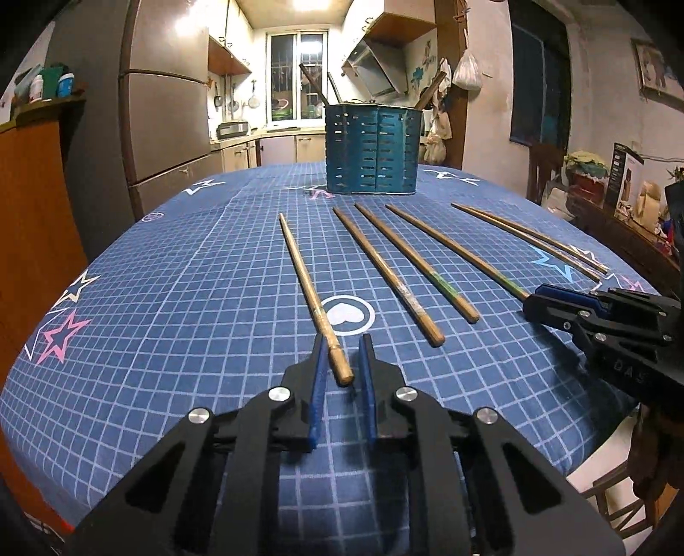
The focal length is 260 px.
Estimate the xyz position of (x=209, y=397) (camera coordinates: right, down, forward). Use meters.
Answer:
(-0.063, 0.054, 0.104)

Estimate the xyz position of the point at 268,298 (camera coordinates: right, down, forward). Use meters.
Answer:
(-0.050, 0.010, 0.169)

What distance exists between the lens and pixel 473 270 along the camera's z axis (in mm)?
198

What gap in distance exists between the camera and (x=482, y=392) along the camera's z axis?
0.345 feet

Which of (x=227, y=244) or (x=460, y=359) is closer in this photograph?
(x=460, y=359)

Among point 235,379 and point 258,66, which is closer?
point 235,379

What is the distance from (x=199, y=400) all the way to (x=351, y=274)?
133 millimetres

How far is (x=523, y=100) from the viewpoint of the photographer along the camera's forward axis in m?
1.100

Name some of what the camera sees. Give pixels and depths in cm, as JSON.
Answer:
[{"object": "blue slotted utensil holder", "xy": [371, 150], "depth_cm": 34.8}, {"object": "bench", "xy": [171, 265], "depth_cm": 20.8}]

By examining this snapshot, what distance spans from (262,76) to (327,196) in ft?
11.048

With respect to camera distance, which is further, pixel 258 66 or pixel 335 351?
pixel 258 66

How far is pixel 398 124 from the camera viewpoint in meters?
0.325

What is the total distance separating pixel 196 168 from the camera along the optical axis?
0.861 meters

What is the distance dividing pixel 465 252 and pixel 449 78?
1448mm

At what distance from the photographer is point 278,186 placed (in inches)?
17.19

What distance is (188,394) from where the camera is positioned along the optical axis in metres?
0.104

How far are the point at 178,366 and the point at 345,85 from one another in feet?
11.768

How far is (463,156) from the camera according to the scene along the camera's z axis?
1.246 m
